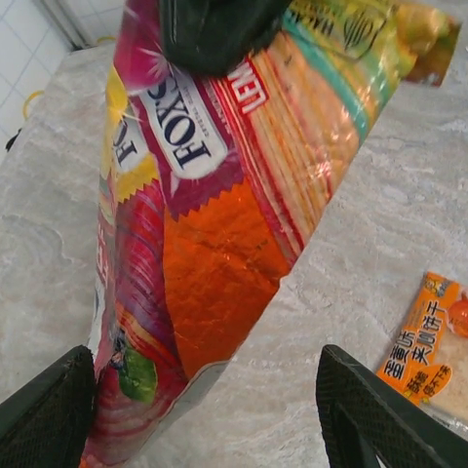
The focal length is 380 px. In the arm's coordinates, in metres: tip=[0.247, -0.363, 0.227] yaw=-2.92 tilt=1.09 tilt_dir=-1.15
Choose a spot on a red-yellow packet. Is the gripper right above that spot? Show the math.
Red-yellow packet: at (210, 225)
Spot straight below the gripper: (205, 367)
Gap right in the picture ~ 0.015 m
Gap up in the picture ~ 0.016 m
Picture right, in the arm's axes = (cos(yaw), sin(yaw)) = (cos(-2.92), sin(-2.92)) = (-0.976, -0.220)
Picture up, in the arm's axes = (-sin(yaw), cos(yaw)) = (0.220, -0.976)
Move = gap right * picture right + gap up * picture up = 0.015 * (-0.976, -0.220) + 0.016 * (0.220, -0.976) = (-0.011, -0.019) m
Goal = tip + move = (0.247, -0.363) + (-0.011, -0.019) = (0.236, -0.382) m
Distance to move = sqrt((-0.011)**2 + (-0.019)**2) = 0.022 m
Lined up (within 0.02 m)? 0.022 >= 0.02, so no
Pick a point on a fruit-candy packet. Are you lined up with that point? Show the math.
Fruit-candy packet: at (220, 244)
Spot straight below the gripper: (205, 367)
Gap right in the picture ~ 0.016 m
Gap up in the picture ~ 0.013 m
Picture right, in the arm's axes = (cos(yaw), sin(yaw)) = (cos(-2.92), sin(-2.92)) = (-0.976, -0.220)
Picture up, in the arm's axes = (-sin(yaw), cos(yaw)) = (0.220, -0.976)
Move = gap right * picture right + gap up * picture up = 0.016 * (-0.976, -0.220) + 0.013 * (0.220, -0.976) = (-0.013, -0.016) m
Goal = tip + move = (0.247, -0.363) + (-0.013, -0.016) = (0.234, -0.379) m
Distance to move = sqrt((-0.013)**2 + (-0.016)**2) = 0.021 m
Lined up (within 0.02 m)? 0.021 >= 0.02, so no
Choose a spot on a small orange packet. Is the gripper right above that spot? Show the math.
Small orange packet: at (448, 341)
Spot straight below the gripper: (205, 367)
Gap right in the picture ~ 0.100 m
Gap up in the picture ~ 0.054 m
Picture right, in the arm's axes = (cos(yaw), sin(yaw)) = (cos(-2.92), sin(-2.92)) = (-0.976, -0.220)
Picture up, in the arm's axes = (-sin(yaw), cos(yaw)) = (0.220, -0.976)
Move = gap right * picture right + gap up * picture up = 0.100 * (-0.976, -0.220) + 0.054 * (0.220, -0.976) = (-0.086, -0.075) m
Goal = tip + move = (0.247, -0.363) + (-0.086, -0.075) = (0.161, -0.438) m
Distance to move = sqrt((-0.086)**2 + (-0.075)**2) = 0.114 m
Lined up (within 0.02 m)? 0.114 >= 0.02, so no
